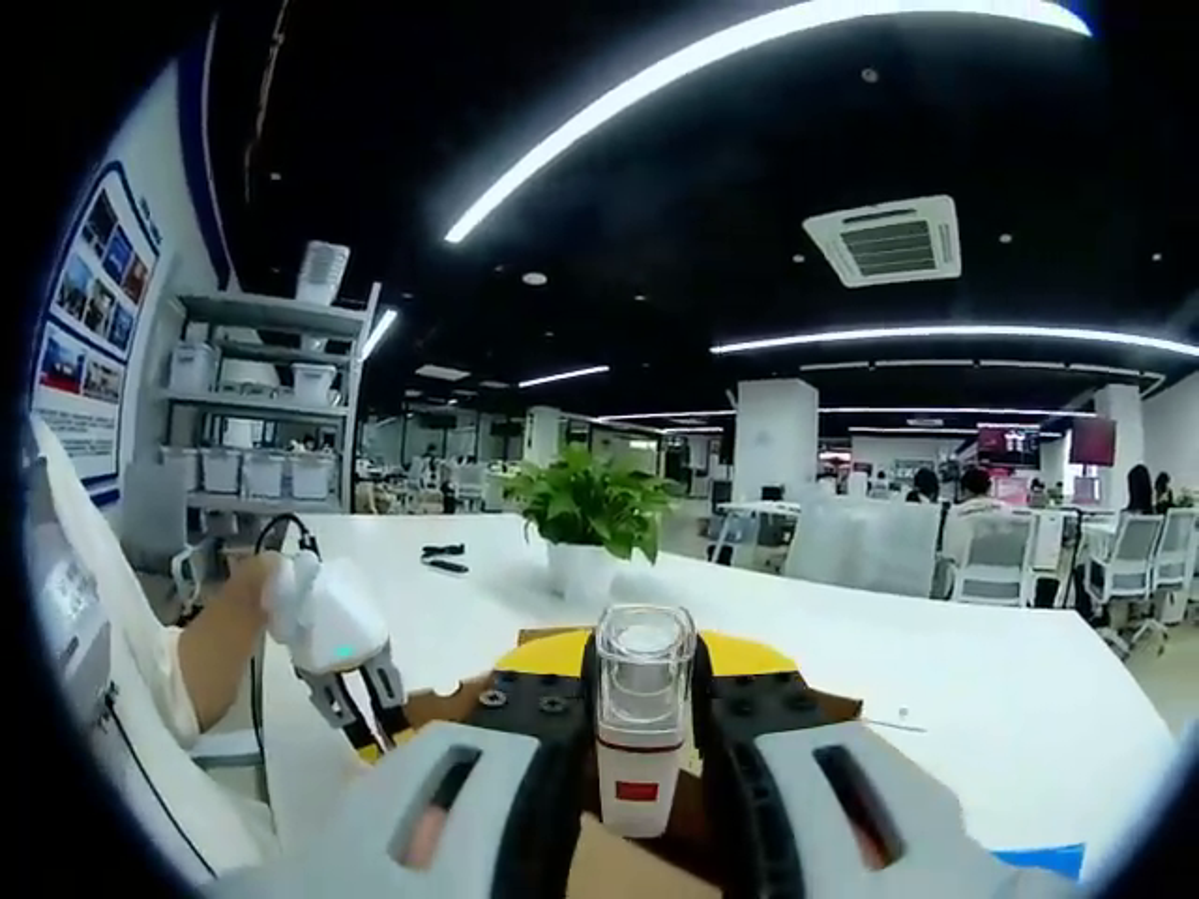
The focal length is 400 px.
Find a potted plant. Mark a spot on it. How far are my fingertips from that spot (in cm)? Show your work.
Where the fingertips would meet: pixel (665, 616), depth ≈ 12.8 cm
Potted plant: pixel (592, 510), depth ≈ 77.8 cm
Ahead = object depth - fingertip depth = 77.8 - 12.8 = 65.0 cm
Right of the fingertips ≈ -8.9 cm
Down from the fingertips ≈ 5.3 cm
Distance = √(ahead² + right² + down²) = √(65.0² + (-8.9)² + 5.3²) = 65.8 cm
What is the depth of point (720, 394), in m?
5.156
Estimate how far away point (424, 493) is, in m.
4.968
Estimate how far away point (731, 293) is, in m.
3.147
